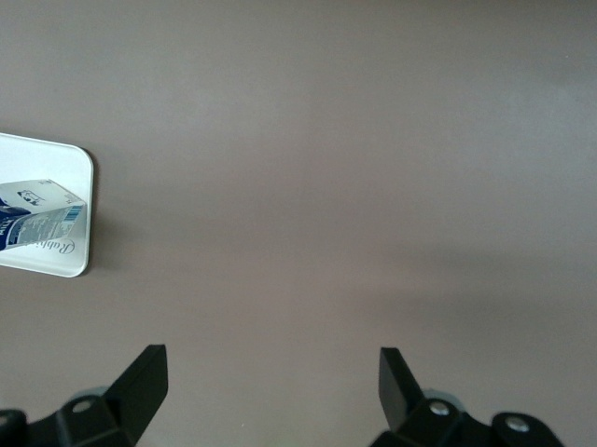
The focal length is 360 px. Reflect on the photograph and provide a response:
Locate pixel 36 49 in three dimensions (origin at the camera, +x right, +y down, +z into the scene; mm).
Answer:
(-405, -269, 548)

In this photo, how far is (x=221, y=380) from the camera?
63.3cm

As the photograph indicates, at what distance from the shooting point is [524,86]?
0.52m

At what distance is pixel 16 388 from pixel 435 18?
944mm

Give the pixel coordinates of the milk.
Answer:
[42, 223]

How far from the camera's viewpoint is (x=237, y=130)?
0.55m

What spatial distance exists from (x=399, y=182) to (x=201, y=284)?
0.36 metres

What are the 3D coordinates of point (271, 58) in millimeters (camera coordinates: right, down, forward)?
(-43, -246, 530)

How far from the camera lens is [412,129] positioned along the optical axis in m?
0.54

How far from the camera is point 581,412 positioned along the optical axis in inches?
23.60

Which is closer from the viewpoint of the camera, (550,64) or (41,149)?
(550,64)

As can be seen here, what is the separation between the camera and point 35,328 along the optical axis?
0.64 m

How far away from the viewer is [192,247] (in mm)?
591

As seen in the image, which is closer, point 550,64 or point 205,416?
point 550,64

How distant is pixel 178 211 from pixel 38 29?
343mm

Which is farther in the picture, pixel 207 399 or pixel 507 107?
pixel 207 399

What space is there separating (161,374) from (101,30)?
0.58 metres

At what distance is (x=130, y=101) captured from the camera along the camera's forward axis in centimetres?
55.4
